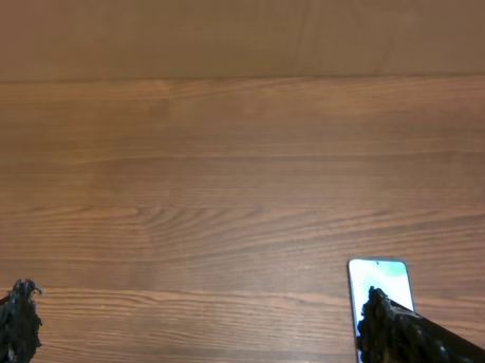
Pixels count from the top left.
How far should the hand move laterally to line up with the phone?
right 9.5 in
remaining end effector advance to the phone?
11.5 in
